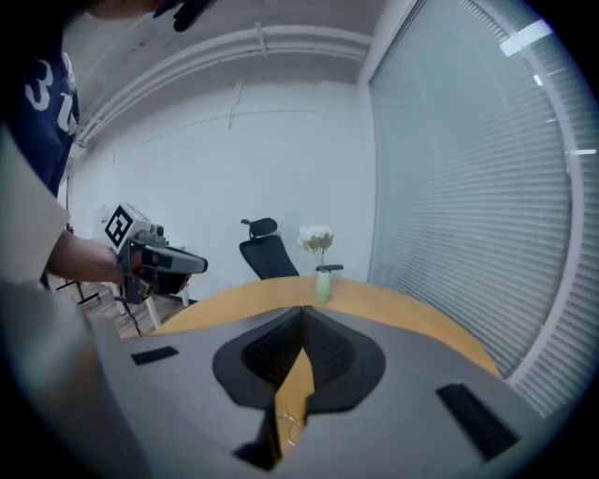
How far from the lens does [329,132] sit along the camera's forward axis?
1.159 meters

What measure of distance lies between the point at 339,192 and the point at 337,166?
0.787 ft

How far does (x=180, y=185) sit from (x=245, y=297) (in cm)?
158.7

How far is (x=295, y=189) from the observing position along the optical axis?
1246 millimetres

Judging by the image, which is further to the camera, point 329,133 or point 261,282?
point 329,133

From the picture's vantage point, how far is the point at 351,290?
629 mm

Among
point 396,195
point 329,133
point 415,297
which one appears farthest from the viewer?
point 329,133

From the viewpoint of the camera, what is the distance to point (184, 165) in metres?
1.220

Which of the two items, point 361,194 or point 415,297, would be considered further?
point 361,194

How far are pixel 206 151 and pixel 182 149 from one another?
0.398 m

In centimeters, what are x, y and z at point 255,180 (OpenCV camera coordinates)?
(-44.5, -54.5, 123.9)

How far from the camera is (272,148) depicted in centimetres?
119.2

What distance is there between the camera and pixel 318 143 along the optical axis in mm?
1179

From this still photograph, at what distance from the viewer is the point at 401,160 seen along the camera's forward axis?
69.9 centimetres

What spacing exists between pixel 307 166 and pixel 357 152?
0.510m

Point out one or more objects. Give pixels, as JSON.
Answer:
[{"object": "glasses", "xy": [287, 425]}]

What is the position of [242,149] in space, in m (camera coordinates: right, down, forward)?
(-0.583, -0.871, 1.194)

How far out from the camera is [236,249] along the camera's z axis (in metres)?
1.342
